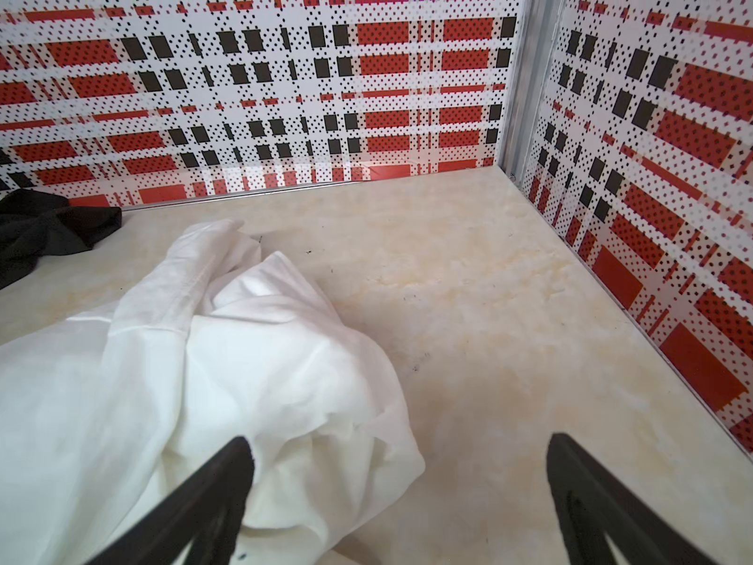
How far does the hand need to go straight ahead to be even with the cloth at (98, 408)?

4.1 centimetres forward.

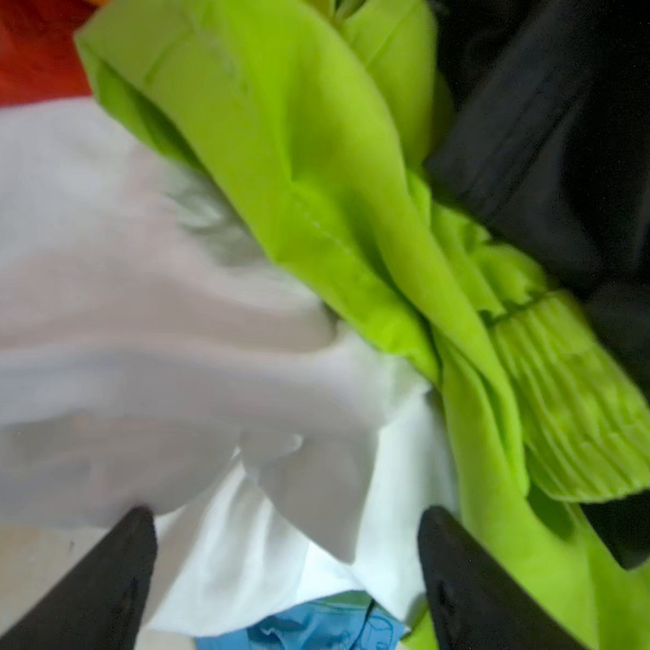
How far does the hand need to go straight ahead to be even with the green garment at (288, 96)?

2.9 centimetres forward.

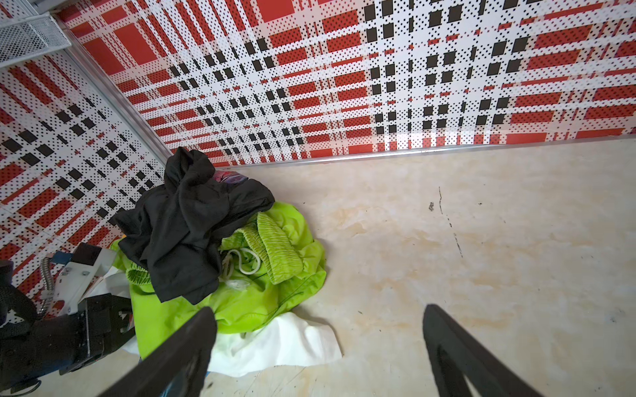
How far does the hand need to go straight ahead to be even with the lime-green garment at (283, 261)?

19.1 centimetres forward.

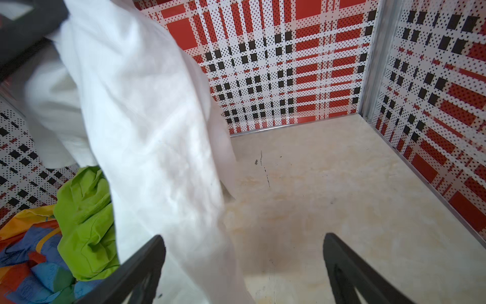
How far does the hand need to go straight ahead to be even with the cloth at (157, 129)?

5.1 centimetres forward.

